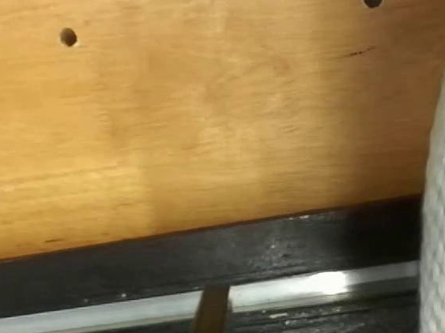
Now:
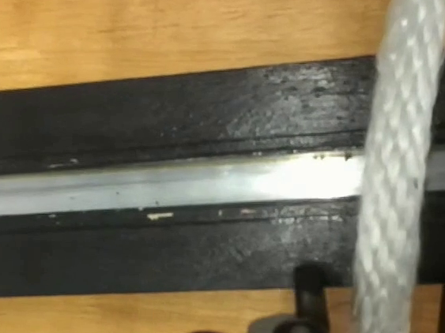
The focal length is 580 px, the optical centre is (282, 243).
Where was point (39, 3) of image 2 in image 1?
[131, 130]
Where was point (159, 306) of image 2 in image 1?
out of view
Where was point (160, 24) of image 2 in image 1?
[232, 140]
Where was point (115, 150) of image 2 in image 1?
[240, 274]
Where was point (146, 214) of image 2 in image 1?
[268, 315]
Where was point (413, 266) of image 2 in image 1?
out of view
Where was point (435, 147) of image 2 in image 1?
out of view
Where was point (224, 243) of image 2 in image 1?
[326, 329]
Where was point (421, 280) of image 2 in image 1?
out of view
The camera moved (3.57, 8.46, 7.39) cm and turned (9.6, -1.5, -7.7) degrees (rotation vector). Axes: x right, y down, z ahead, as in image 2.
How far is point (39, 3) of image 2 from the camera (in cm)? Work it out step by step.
Same point in image 1: (131, 130)
Lens distortion: small
With the camera's turn undone = (131, 130) rotated by (-9.6, 1.5, 7.7) degrees = (160, 211)
Disparity in y = 211 - 3 = 208 px
Pixels from centre = 211 - 243 = -32 px
Depth = (focal length · move down - pixels from centre · move ahead) / disparity = (580 · 8.46 - (-32) · 7.39) / 208 = (4906.8 - (-236.48)) / 208 = 5143.28 / 208 = 24.7 cm
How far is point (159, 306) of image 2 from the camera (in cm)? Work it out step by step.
Same point in image 1: out of view, so can't triangulate
Depth ≈ 24.2 cm
